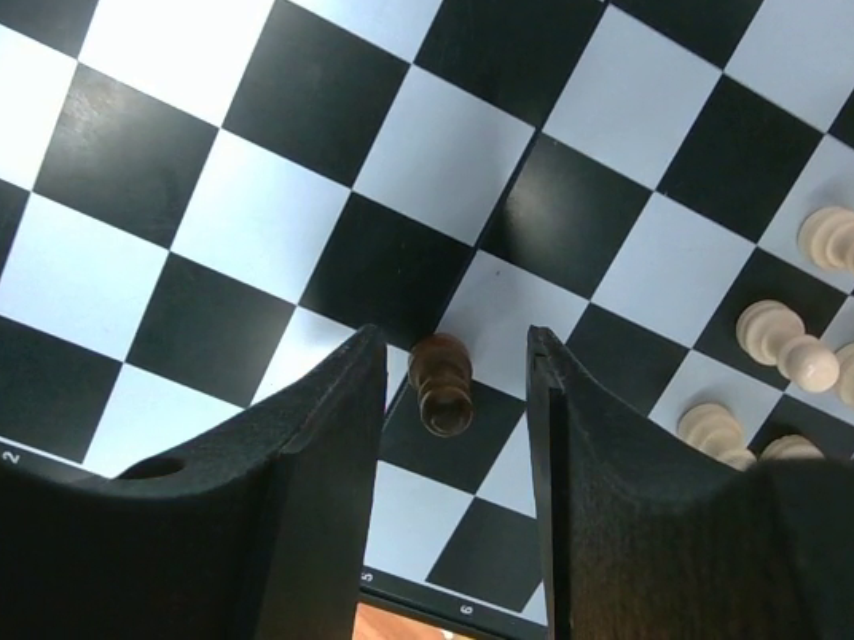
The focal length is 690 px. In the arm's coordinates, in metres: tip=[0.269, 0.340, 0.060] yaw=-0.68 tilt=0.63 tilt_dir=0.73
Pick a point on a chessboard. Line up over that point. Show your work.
Chessboard: pixel (238, 115)
Spot straight below the gripper: (449, 312)
Gap right in the image ≈ -0.047 m
Gap up in the image ≈ 0.048 m
Image right, in the arm's axes = (cos(yaw), sin(yaw)) = (cos(-0.68), sin(-0.68)) = (0.778, -0.629)
Image up, in the arm's axes = (-sin(yaw), cos(yaw)) = (0.629, 0.778)
Move = gap right × image right + gap up × image up = -0.047 × (0.778, -0.629) + 0.048 × (0.629, 0.778) = (-0.006, 0.067) m
Target = tip + move = (0.269, 0.340) + (-0.006, 0.067) = (0.263, 0.407) m
Distance to move = √((-0.006)² + 0.067²) = 0.067 m
Lined up to begin with (within 0.02 m)? 0.067 ≥ 0.02, so no
